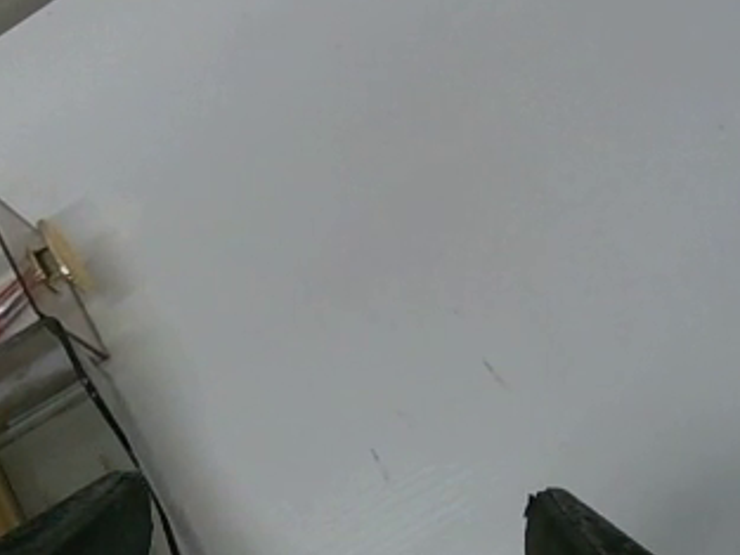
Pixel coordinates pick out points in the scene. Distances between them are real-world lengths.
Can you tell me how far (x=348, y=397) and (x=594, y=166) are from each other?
15.5 centimetres

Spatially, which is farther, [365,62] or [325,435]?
[365,62]

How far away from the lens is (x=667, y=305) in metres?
0.405

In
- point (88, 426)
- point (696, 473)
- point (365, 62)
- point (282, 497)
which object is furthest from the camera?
point (365, 62)

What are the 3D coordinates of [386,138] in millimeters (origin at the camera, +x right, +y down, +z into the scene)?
(8, -66, 462)

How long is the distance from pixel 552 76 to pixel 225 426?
0.226m

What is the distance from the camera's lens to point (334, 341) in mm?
428

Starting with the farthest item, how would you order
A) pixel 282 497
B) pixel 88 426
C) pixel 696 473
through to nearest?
pixel 88 426 → pixel 282 497 → pixel 696 473

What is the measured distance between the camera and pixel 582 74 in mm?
455

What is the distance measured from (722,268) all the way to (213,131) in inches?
10.00

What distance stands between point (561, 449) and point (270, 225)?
0.175 metres

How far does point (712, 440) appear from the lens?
38.0 centimetres

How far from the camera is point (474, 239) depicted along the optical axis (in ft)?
1.423

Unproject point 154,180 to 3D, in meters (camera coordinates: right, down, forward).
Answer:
(-0.109, -0.048, 0.479)

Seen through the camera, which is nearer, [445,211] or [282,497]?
[282,497]

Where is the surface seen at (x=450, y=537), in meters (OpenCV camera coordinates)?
(0.034, 0.111, 0.385)

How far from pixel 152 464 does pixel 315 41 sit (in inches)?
8.98

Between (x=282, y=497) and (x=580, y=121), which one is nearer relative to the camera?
(x=282, y=497)

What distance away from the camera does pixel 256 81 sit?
48.9 cm

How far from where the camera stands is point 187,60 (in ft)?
1.647

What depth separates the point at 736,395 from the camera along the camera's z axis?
0.385 meters

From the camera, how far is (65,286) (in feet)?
1.470

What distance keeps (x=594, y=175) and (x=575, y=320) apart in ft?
0.230
